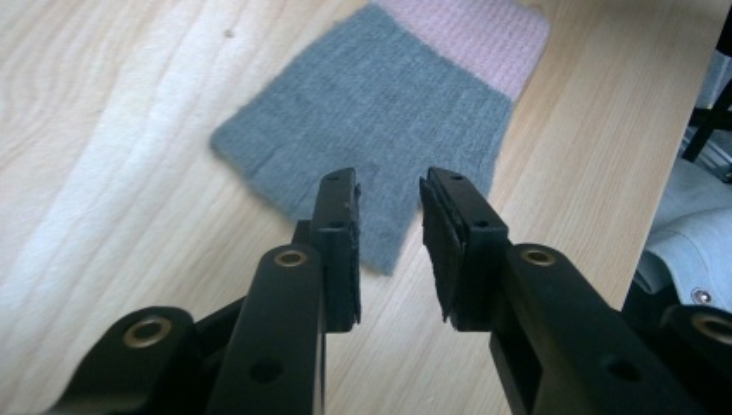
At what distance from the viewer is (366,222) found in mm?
160

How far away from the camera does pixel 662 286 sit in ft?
0.734

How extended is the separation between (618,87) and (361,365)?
8.47 inches

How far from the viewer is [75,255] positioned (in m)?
0.137

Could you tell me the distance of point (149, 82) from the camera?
0.155m

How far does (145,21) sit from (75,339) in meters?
0.130

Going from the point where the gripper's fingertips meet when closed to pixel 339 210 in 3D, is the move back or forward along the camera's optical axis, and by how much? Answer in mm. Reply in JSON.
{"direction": "back", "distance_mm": 24}

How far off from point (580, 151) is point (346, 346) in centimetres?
16.2

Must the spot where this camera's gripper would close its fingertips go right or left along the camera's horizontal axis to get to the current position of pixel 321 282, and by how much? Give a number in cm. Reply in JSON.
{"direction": "left", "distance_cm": 1.8}

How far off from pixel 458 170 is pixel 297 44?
3.76 inches

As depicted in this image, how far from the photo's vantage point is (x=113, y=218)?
0.467 feet

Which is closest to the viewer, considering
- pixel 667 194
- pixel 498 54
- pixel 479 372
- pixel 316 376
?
pixel 316 376

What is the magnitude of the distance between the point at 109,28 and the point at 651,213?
285 millimetres

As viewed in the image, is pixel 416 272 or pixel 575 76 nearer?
pixel 416 272

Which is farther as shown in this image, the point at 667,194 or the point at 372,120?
the point at 667,194

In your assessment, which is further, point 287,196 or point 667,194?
point 667,194

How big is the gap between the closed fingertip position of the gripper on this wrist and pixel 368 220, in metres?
0.048

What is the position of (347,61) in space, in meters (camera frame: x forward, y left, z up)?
(0.173, 0.009, 0.068)

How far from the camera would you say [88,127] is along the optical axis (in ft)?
0.480

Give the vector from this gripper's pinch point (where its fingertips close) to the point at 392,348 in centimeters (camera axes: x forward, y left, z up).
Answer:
(4.6, -0.2, -5.2)

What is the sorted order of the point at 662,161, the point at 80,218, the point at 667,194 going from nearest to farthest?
the point at 80,218, the point at 662,161, the point at 667,194

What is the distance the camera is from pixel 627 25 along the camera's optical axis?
0.765ft

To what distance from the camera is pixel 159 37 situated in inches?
6.28

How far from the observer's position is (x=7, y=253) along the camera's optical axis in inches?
5.21

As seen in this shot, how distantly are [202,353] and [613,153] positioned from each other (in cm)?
23.0

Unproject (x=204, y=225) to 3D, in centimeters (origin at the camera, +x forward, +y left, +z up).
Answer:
(15.0, 6.5, -0.7)

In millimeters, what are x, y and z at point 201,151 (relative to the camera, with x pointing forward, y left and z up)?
(155, 69, 23)
